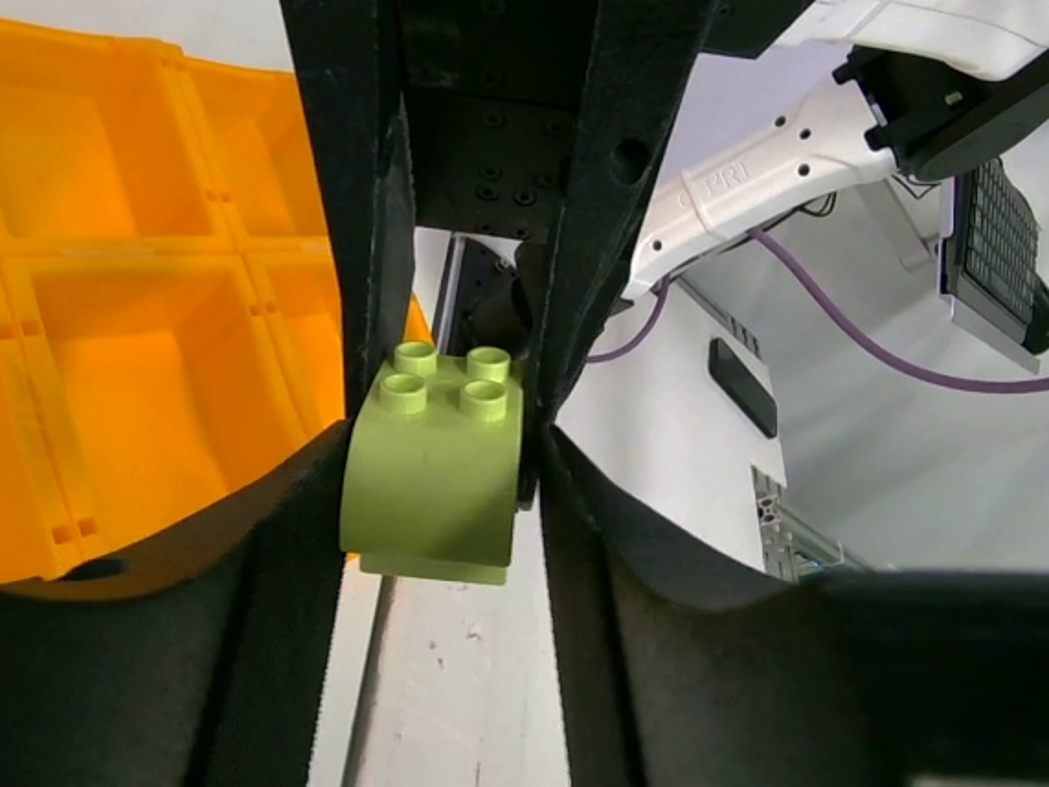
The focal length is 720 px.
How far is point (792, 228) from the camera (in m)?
0.991
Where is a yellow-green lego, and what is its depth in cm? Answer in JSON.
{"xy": [428, 497], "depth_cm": 13.2}
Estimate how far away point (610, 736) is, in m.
0.072
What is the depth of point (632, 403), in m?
0.779
